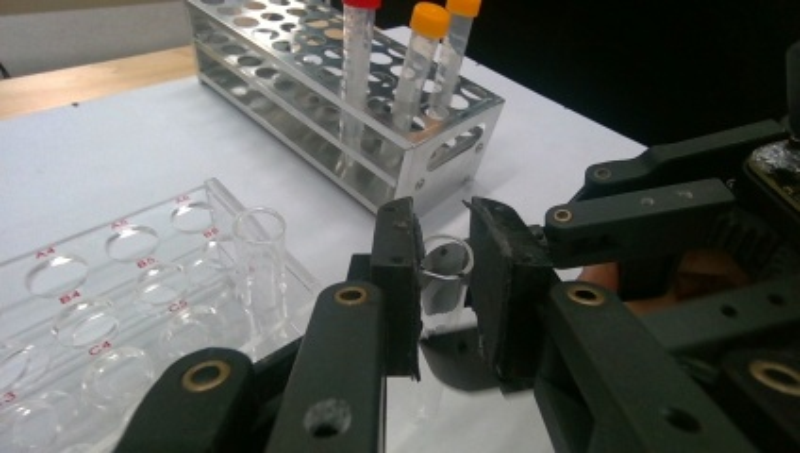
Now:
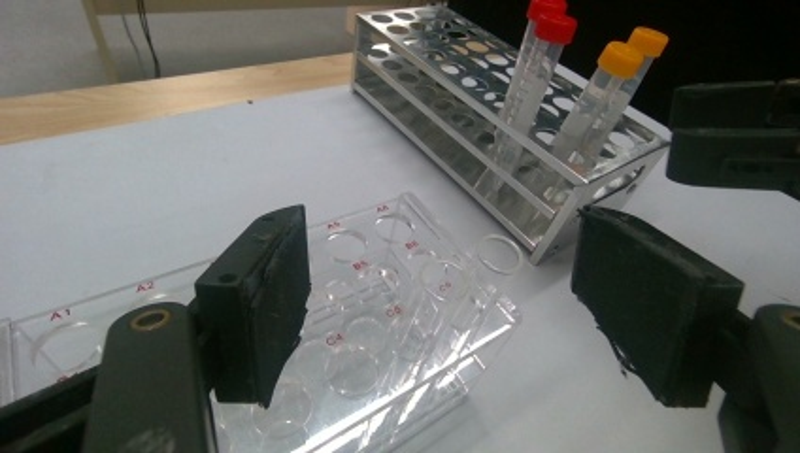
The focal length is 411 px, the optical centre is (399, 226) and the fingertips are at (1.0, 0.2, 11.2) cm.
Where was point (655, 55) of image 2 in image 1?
[474, 14]
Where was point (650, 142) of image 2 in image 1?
[484, 100]
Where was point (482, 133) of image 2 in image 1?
[324, 110]
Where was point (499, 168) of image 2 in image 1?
[341, 144]
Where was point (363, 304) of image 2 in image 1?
[150, 303]
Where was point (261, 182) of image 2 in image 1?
[85, 190]
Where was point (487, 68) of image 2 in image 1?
[325, 44]
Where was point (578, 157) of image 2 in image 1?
[418, 122]
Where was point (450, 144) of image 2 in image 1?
[298, 125]
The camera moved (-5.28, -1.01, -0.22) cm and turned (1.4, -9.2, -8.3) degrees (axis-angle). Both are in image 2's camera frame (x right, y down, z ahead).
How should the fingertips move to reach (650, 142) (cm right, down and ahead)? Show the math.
In image 1: (484, 100)
Lens distortion: small
Corrected for the turn = (484, 100) rotated by (-1.4, 9.2, 8.3) degrees = (573, 124)
Shift in x = 573 - 650 = -77 px
Pixels from centre = 573 - 399 = 174 px
Depth = (focal length * move right - pixels from centre * move ahead) / shift = (411 * (-5.28) - 174 * (-0.22)) / (-77) = (-2170.08 - (-38.28)) / (-77) = -2131.8 / (-77) = 27.7 cm
Right of the camera = (x - centre x) * depth / focal length = (650 - 399) * 27.7 / 411 = 16.9 cm
Down from the camera = (y - centre y) * depth / focal length = (142 - 226) * 27.7 / 411 = -5.7 cm
Offset = (right, down, depth) - fingertips = (16.9, -5.7, 27.7) - (1.0, 0.2, 11.2) = (15.9, -5.9, 16.5) cm
Between the fingers? no
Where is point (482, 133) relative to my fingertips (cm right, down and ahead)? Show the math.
In image 1: (324, 110)
Lens distortion: small
Corrected for the turn = (324, 110) rotated by (-1.4, 9.2, 8.3) degrees = (407, 117)
Shift in x = 407 - 482 = -75 px
Pixels from centre = 407 - 399 = 8 px
Depth = (focal length * move right - pixels from centre * move ahead) / shift = (411 * (-5.28) - 8 * (-0.22)) / (-75) = (-2170.08 - (-1.76)) / (-75) = -2168.32 / (-75) = 28.9 cm
Right of the camera = (x - centre x) * depth / focal length = (482 - 399) * 28.9 / 411 = 5.8 cm
Down from the camera = (y - centre y) * depth / focal length = (133 - 226) * 28.9 / 411 = -6.5 cm
Offset = (right, down, depth) - fingertips = (5.8, -6.5, 28.9) - (1.0, 0.2, 11.2) = (4.8, -6.7, 17.7) cm
Between the fingers? no
